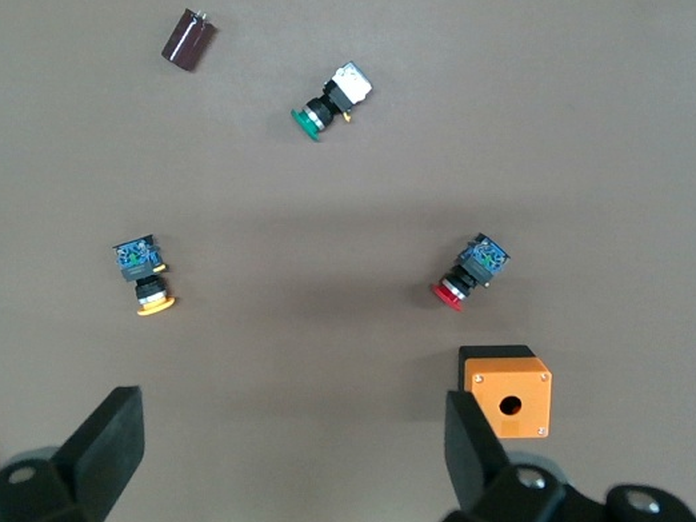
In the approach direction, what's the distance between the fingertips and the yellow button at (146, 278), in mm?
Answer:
368
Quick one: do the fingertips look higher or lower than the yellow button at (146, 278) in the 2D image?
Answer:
lower
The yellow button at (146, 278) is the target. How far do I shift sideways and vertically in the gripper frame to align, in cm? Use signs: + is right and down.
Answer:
[-17.9, 5.1]
